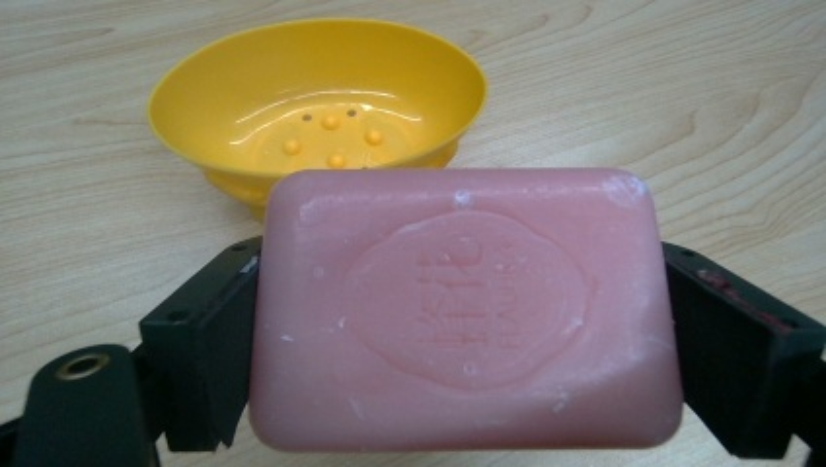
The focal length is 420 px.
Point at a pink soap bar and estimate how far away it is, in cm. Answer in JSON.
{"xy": [466, 325], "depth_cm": 7.2}
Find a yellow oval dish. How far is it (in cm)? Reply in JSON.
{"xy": [314, 92], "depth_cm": 19.4}
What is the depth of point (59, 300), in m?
0.175
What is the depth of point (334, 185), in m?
0.078
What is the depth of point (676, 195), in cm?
22.8
